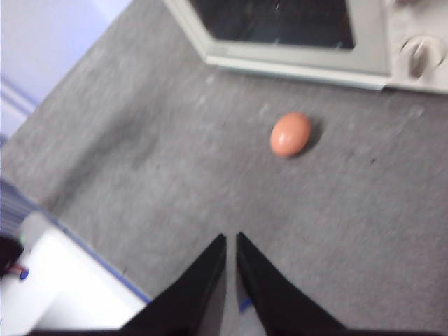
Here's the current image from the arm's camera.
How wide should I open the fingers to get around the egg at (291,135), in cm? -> 4.6 centimeters or so.
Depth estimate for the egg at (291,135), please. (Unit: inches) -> Roughly 14.3 inches from the viewpoint.
